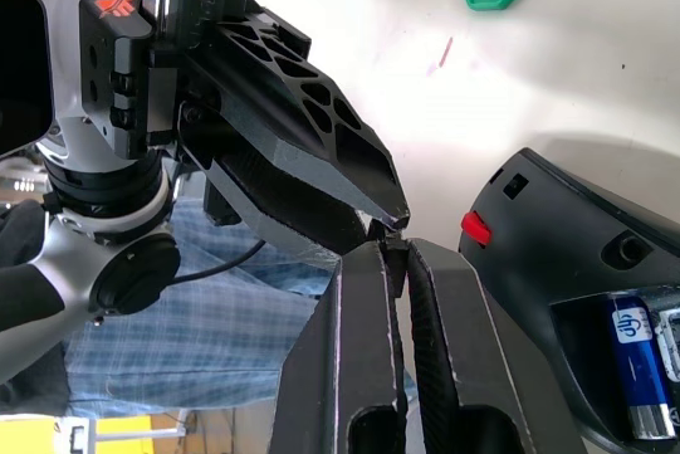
the battery long side:
3.4 cm
